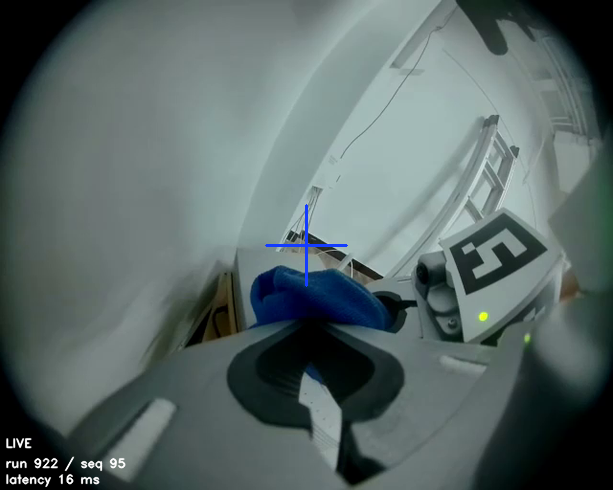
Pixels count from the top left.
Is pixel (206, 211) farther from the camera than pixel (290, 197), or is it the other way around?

pixel (290, 197)

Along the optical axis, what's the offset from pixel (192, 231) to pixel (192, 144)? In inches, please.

-2.9 in

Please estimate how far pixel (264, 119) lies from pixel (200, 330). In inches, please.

21.1 in

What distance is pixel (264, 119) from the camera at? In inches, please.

7.4 in

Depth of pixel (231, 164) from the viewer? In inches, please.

7.5 in

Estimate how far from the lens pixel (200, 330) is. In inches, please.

12.8 in

